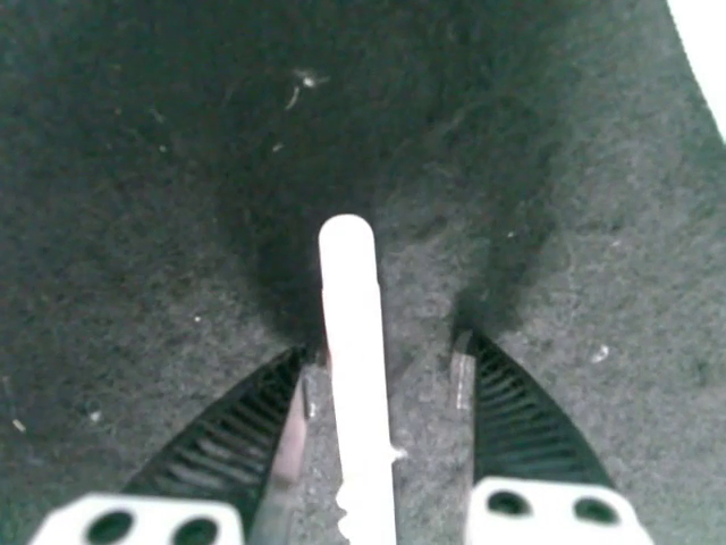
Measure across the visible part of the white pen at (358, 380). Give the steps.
Actual size ≈ 1.4 cm
Endpoints: (332, 382), (385, 378)
Size in pixels = √((385 − 332)² + (382 − 378)²) = 53 px
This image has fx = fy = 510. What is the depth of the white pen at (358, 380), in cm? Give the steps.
Depth = focal length × actual size / size in pixels = 510 × 1.4 / 53 = 13.5 cm
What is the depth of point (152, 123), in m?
0.108
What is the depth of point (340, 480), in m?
0.148
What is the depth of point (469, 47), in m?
0.107
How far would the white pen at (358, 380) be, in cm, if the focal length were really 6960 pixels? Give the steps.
Depth = focal length × actual size / size in pixels = 6960 × 1.4 / 53 = 183.8 cm
